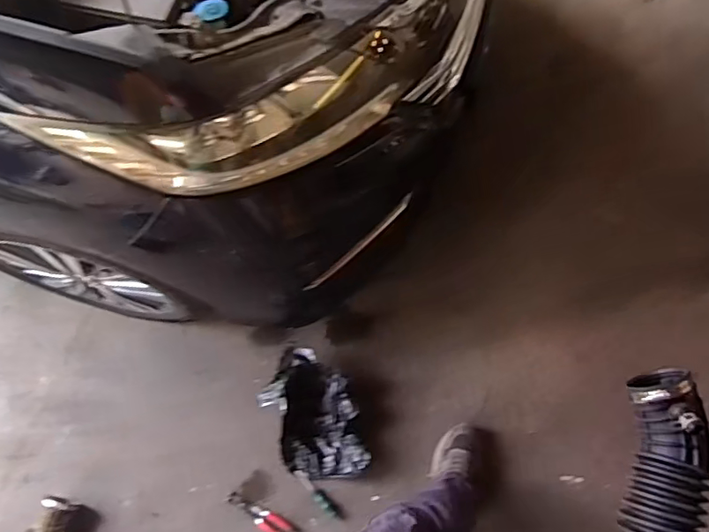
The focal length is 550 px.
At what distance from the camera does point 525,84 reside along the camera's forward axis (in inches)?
85.74

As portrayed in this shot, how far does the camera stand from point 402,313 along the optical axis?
1.593 meters

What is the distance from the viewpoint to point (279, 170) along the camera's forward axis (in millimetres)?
1028

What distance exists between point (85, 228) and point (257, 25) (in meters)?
0.577

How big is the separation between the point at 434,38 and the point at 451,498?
1.065 meters

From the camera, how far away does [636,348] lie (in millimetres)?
1595

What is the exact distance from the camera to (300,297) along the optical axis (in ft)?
4.840

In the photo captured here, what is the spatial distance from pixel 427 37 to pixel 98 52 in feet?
2.433

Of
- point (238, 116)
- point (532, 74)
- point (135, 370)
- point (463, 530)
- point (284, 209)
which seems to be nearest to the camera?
point (238, 116)

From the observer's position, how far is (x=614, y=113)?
2075mm

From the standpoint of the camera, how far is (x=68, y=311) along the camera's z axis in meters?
1.683

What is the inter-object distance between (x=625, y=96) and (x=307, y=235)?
1386 mm

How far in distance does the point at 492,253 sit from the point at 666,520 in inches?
43.48

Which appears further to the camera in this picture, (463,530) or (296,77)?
(463,530)

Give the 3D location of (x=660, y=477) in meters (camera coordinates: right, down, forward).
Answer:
(0.354, 0.245, 0.602)

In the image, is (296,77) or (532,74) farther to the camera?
(532,74)

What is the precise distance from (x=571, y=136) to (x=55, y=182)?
1809 mm

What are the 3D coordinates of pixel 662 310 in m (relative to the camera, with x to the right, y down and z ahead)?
(0.936, 0.138, 1.622)

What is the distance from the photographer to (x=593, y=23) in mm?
2068

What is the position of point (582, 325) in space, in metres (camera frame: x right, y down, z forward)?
(0.657, 0.172, 1.544)

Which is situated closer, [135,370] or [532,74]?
[135,370]

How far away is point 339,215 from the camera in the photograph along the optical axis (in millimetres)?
1502

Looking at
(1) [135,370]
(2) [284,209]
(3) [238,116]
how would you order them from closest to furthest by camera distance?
1. (3) [238,116]
2. (2) [284,209]
3. (1) [135,370]
